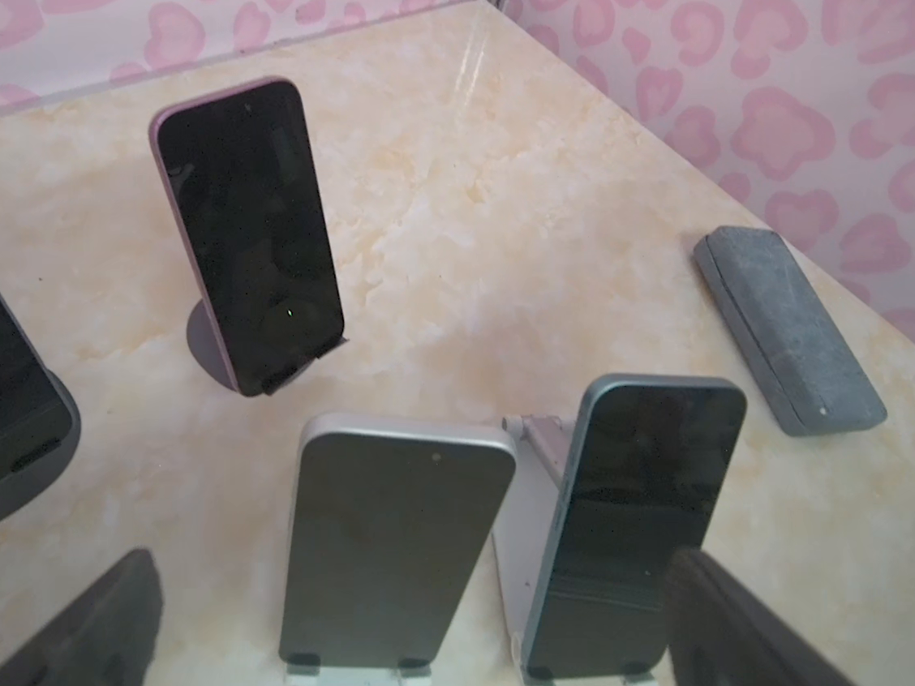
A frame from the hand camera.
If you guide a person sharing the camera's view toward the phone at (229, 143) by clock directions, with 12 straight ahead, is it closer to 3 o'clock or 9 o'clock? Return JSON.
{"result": "9 o'clock"}
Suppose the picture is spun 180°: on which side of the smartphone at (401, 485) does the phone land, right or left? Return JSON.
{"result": "right"}
